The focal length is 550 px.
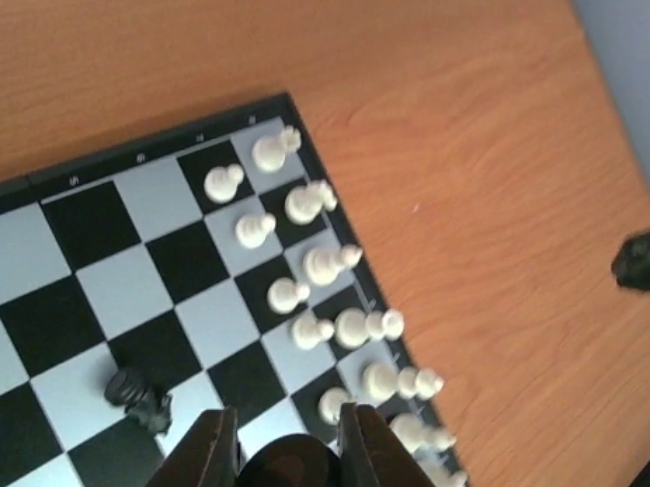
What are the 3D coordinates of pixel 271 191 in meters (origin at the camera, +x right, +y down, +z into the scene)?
(-0.027, -0.026, 0.279)

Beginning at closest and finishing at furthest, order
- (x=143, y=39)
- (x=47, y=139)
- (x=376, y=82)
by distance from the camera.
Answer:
1. (x=47, y=139)
2. (x=143, y=39)
3. (x=376, y=82)

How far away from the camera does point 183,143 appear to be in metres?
0.258

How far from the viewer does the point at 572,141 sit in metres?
0.461

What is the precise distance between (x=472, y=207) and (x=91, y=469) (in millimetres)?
282

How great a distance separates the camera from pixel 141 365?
0.228m

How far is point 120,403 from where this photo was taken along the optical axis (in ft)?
0.697

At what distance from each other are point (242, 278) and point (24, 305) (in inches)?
3.76

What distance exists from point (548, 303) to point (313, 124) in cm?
21.9

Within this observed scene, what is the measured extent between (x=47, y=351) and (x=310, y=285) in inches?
5.00

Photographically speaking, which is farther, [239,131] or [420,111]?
[420,111]

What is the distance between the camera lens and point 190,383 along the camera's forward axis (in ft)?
0.781

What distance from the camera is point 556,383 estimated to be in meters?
0.395

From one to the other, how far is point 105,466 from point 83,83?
0.173 m

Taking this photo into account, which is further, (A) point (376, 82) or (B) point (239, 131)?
(A) point (376, 82)

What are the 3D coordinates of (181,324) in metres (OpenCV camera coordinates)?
(-0.064, 0.036, 0.241)

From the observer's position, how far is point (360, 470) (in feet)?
0.229

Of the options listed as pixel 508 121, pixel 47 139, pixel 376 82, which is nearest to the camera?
pixel 47 139

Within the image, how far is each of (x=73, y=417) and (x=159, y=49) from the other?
18.3cm

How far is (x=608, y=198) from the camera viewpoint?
47.4 centimetres

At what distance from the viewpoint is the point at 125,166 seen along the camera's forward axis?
0.241m

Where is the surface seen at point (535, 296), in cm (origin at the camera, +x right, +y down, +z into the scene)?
(14.9, 3.8, 40.0)

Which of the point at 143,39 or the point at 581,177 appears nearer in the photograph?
the point at 143,39
